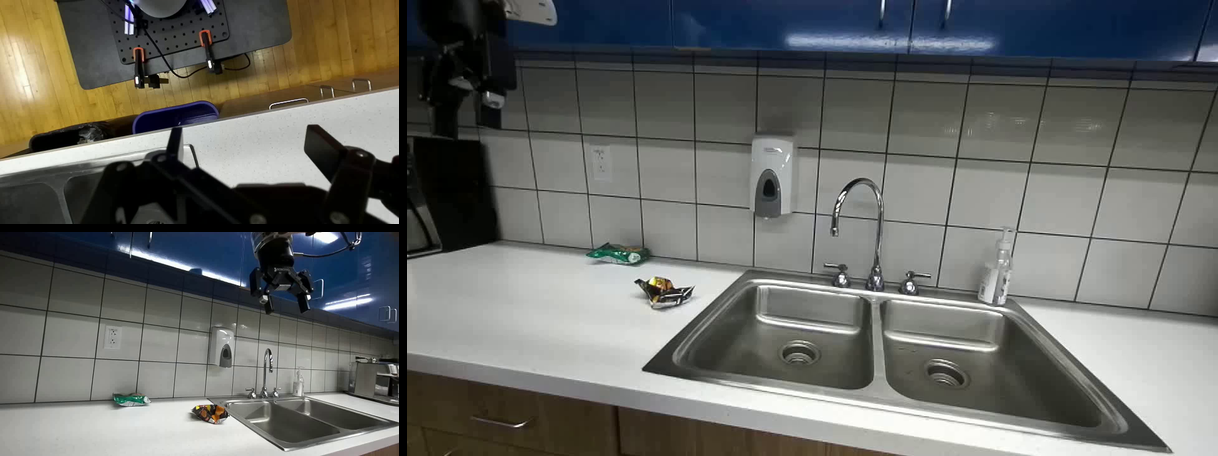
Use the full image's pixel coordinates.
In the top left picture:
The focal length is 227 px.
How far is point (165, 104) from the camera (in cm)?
148.0
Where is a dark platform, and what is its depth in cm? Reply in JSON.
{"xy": [264, 34], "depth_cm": 56.8}
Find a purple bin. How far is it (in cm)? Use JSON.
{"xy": [159, 121], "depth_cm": 109.3}
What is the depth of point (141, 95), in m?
1.50
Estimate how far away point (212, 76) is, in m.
1.40
